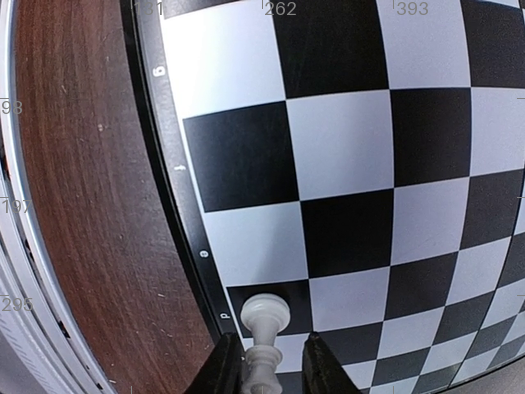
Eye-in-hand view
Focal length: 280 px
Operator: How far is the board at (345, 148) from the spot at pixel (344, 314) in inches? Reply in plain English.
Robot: About 2.7 inches, straight-line.
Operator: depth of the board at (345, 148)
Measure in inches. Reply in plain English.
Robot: Roughly 3.2 inches from the viewpoint.
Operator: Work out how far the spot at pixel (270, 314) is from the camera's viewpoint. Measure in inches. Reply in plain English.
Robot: The spot at pixel (270, 314) sits about 3.8 inches away.
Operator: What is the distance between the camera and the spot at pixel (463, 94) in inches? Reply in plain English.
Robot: I'd estimate 2.8 inches.
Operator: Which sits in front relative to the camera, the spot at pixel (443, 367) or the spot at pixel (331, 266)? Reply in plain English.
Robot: The nearer one is the spot at pixel (331, 266).
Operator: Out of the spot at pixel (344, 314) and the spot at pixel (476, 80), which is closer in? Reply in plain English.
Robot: Going with the spot at pixel (476, 80).
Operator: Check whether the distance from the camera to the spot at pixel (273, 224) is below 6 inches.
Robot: Yes
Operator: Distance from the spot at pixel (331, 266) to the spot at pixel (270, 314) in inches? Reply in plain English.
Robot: Just about 1.1 inches.
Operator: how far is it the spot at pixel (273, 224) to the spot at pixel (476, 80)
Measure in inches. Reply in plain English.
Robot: Roughly 3.4 inches.
